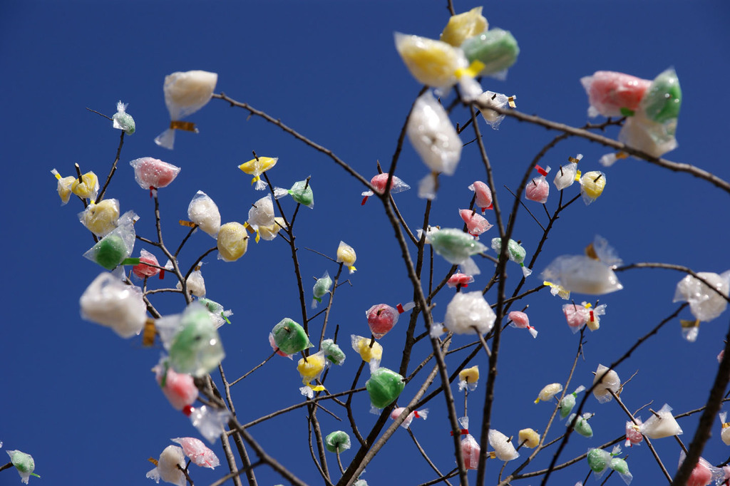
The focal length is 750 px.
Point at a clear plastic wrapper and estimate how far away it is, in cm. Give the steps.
Location: (433, 141)
Edges: (426, 91), (435, 196)
Apparent span = √((435 − 426)² + (196 − 91)²) = 105 px
Physical span ≈ 13.0 cm
Depth = focal length × physical span ÷ apparent span = 750 × 13.0 ÷ 105 = 92.9 cm
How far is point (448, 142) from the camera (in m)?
0.917
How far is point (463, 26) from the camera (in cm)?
104.1
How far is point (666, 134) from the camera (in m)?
0.964
